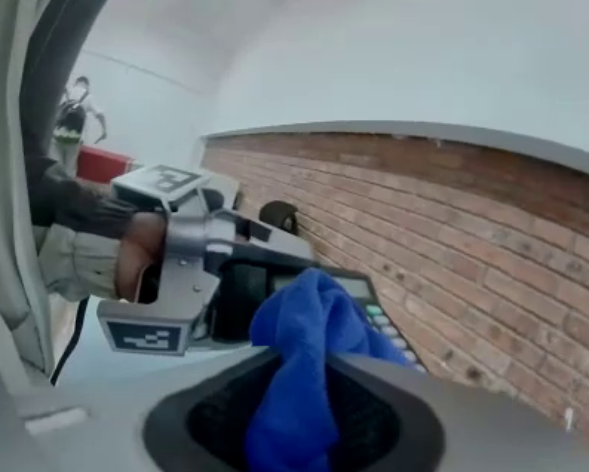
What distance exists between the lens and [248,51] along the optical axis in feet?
7.137

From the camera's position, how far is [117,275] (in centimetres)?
12.9

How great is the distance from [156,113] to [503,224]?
3.873 m

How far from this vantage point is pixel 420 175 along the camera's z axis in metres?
0.693

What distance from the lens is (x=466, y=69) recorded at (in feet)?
1.502

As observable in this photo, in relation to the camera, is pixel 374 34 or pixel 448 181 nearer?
pixel 448 181

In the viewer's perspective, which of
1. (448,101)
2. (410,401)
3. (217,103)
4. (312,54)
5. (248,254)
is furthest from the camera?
(217,103)

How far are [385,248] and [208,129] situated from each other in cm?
282.6

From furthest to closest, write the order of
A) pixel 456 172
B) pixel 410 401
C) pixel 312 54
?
pixel 312 54 → pixel 456 172 → pixel 410 401

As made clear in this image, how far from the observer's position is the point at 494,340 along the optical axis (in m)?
0.436

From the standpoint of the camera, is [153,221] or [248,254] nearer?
[153,221]

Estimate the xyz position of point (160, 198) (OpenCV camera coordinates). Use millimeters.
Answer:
(-99, -28, 153)

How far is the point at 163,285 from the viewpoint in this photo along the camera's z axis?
129mm

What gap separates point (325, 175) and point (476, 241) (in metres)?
0.713

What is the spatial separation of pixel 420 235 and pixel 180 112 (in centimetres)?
359.0

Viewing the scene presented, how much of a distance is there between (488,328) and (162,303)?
2.331 feet

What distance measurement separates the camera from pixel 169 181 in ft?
0.570

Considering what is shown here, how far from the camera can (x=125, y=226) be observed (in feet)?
0.449

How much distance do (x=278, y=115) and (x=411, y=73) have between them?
854 mm

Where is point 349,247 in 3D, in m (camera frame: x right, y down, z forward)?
(0.219, 0.044, 0.880)

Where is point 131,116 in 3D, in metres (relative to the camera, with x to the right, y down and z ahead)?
(-2.345, -1.721, 2.616)

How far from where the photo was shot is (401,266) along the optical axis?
2.285 feet

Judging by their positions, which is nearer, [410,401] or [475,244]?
[410,401]
